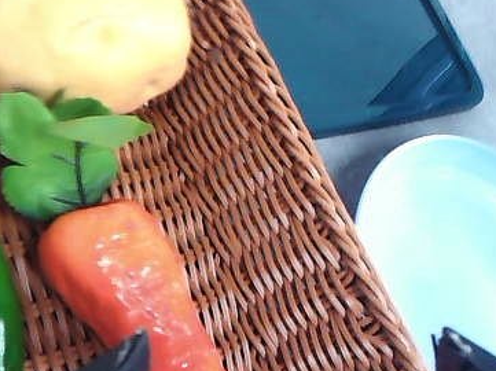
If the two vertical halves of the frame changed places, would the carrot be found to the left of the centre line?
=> No.
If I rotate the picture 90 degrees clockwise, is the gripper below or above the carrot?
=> Below.
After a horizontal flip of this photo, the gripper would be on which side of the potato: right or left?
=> Left.
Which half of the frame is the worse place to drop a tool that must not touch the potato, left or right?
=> Left.
